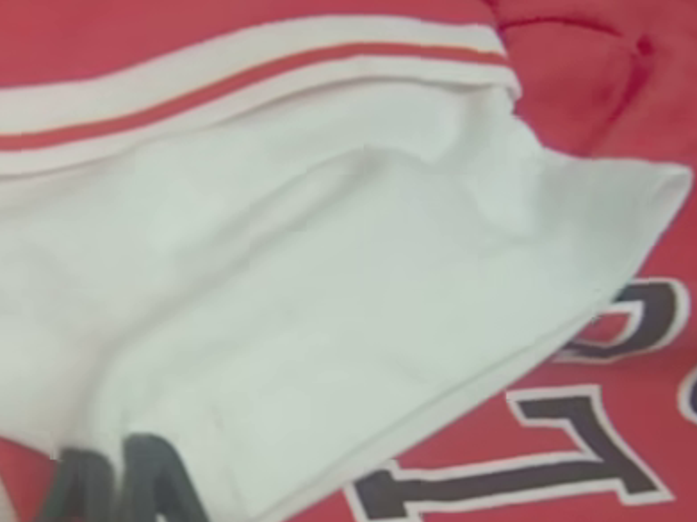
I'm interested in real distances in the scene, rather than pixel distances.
Q1. What's the as-the-crow-flies distance from point 371,367 to point 384,303? Answer in a sentence.
A1. I get 1.1 centimeters.

Q2. Need depth of point 401,193 from the camera. Answer in a sentence.
A2. I'd estimate 15.6 centimeters.

Q3. please estimate depth for point 371,367
Answer in a sentence.
A3. The depth is 13.8 centimeters.

Q4. In this picture, how far from the camera is point 549,473? Tell me briefly.
A4. Somewhere near 15.9 centimeters.

